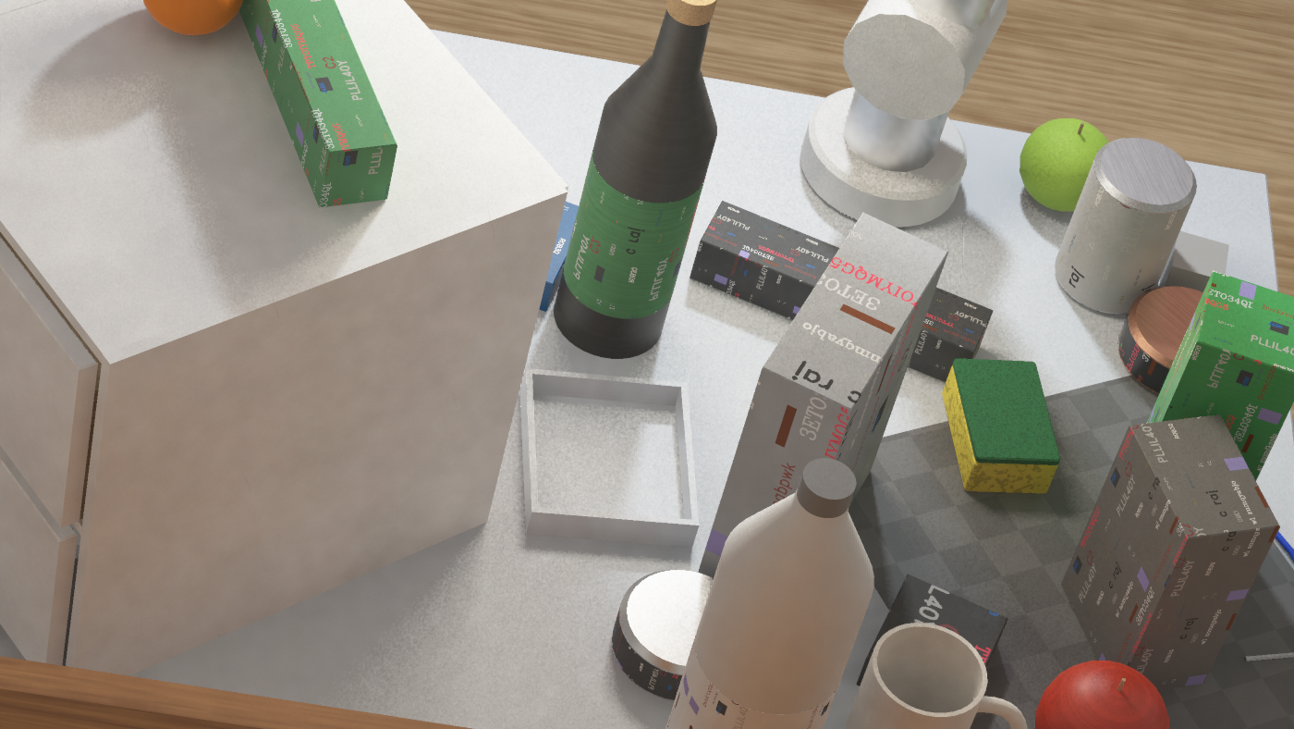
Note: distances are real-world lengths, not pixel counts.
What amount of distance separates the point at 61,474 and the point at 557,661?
379 millimetres

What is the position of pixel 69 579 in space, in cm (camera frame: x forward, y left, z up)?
(210.8, 33.6, -12.5)

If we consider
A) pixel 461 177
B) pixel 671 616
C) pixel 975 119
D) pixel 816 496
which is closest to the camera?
pixel 816 496

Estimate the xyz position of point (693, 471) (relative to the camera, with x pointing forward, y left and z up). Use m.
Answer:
(2.369, -0.031, -0.070)

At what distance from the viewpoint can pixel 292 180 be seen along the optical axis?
2.084m

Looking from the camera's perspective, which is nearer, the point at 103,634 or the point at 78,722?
the point at 78,722

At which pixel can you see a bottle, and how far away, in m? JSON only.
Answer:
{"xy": [780, 612], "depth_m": 2.015}

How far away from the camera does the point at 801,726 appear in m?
2.091

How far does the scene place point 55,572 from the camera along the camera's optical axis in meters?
2.094

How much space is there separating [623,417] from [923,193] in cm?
30.9

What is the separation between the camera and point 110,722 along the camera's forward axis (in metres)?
1.815

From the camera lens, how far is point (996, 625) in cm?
232.0

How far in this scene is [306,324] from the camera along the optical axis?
2.050m

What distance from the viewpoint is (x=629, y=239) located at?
7.784 ft

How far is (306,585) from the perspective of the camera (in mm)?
2252

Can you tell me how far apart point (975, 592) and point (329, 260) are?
553mm

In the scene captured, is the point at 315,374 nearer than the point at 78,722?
No

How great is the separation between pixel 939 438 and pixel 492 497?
33.3 centimetres
